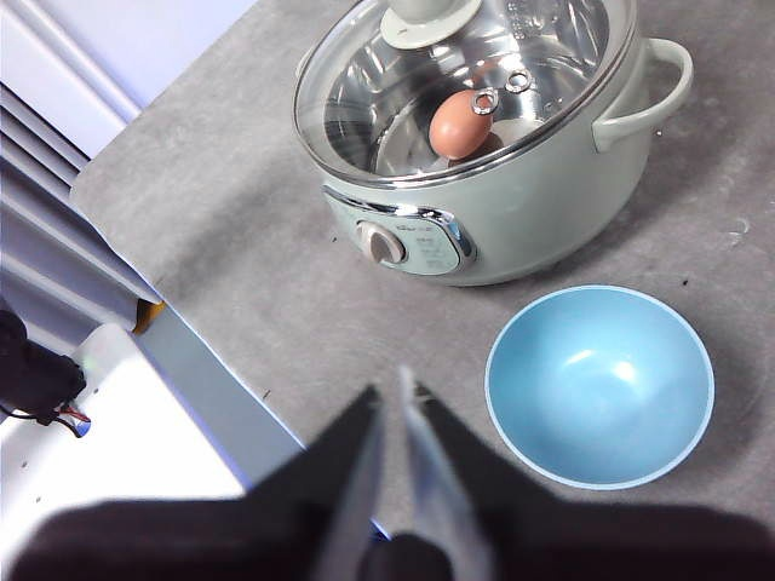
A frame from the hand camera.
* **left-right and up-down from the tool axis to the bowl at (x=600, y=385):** right: 128 mm, down: 109 mm
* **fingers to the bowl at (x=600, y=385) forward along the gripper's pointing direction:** 184 mm
